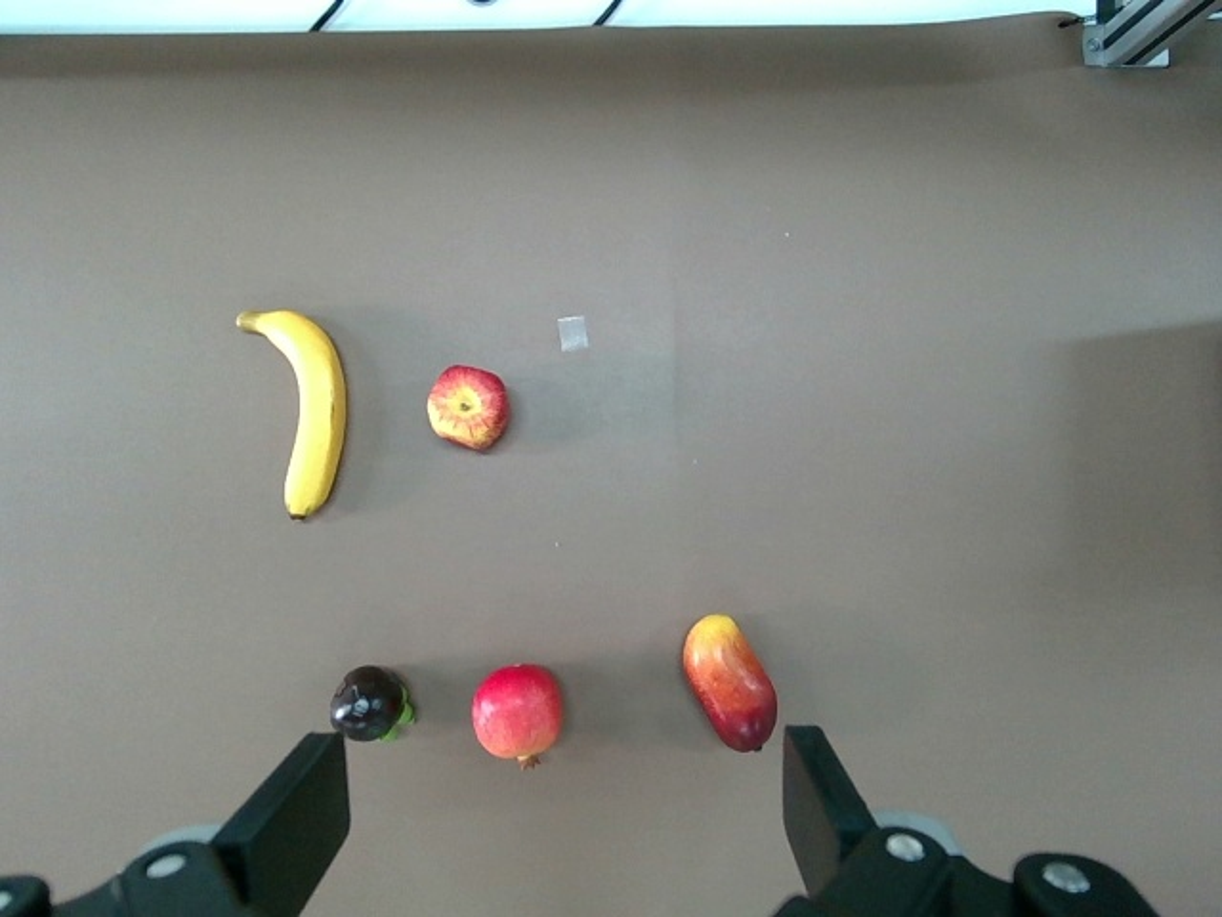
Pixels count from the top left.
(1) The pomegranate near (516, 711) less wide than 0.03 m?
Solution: Nope.
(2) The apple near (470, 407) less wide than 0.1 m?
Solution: Yep.
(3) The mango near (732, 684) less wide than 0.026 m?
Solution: Nope.
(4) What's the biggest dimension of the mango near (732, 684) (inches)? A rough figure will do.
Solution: 5 in.
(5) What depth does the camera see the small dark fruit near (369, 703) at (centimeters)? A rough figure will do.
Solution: 62 cm.
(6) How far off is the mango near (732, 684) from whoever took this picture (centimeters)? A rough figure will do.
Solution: 62 cm.
